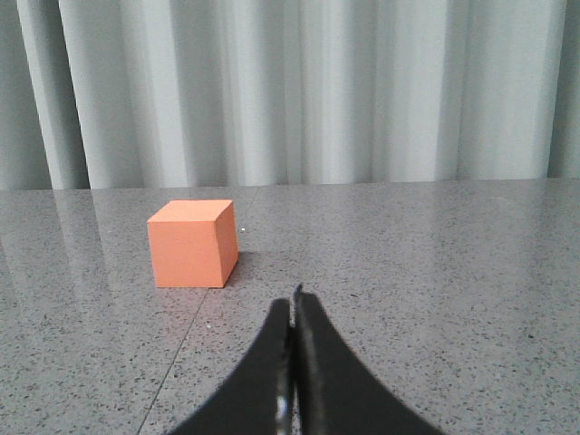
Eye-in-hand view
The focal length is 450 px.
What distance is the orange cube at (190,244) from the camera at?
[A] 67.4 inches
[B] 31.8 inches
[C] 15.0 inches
[C] 15.0 inches
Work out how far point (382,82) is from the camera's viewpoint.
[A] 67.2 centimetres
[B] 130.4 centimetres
[A] 67.2 centimetres
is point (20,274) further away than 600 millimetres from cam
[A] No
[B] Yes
[A] No
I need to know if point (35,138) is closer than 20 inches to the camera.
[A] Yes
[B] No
[B] No
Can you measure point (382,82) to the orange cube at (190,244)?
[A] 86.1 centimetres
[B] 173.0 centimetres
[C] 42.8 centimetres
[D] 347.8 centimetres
[C] 42.8 centimetres
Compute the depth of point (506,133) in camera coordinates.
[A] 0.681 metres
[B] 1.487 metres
[A] 0.681 metres
